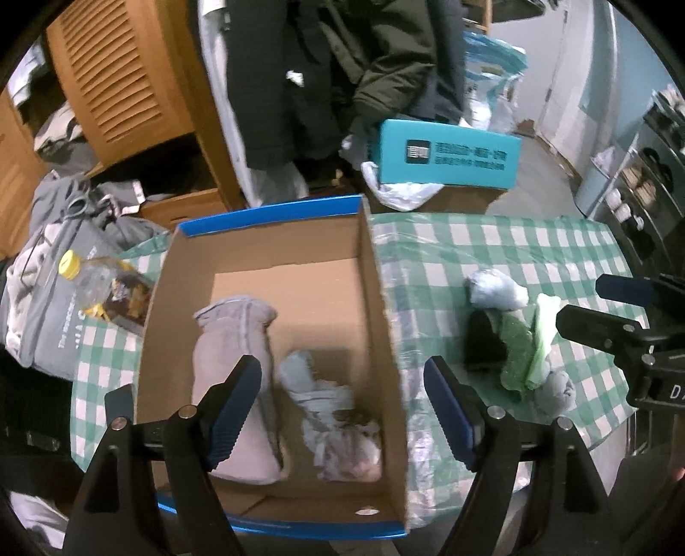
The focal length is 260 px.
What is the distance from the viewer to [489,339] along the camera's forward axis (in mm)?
275

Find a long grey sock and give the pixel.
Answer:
(230, 362)

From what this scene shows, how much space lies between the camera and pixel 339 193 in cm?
75.1

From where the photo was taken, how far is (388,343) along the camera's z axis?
0.639ft

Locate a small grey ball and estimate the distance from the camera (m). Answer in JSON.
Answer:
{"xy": [555, 391], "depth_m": 0.248}

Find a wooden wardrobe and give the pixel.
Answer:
[120, 86]

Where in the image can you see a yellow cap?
(70, 265)

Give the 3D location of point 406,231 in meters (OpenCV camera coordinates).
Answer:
(0.094, -0.081, 0.363)

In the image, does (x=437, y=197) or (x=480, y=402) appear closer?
(x=480, y=402)

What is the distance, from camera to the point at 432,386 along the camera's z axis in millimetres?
102

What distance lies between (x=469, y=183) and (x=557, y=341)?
0.383 m

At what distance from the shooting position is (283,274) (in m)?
0.353

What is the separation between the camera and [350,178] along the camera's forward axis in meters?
0.797

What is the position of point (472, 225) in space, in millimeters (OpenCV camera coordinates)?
(209, -101, 373)

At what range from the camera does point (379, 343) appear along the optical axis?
0.803 ft

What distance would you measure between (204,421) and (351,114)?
23.73 inches

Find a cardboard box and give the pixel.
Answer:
(377, 302)

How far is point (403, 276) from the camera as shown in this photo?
327 mm

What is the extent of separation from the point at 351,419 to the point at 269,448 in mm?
89

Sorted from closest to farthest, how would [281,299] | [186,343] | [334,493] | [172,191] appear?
[334,493] → [186,343] → [281,299] → [172,191]

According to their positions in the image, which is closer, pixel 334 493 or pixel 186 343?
pixel 334 493

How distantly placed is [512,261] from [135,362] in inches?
24.32

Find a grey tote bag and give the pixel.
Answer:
[47, 325]
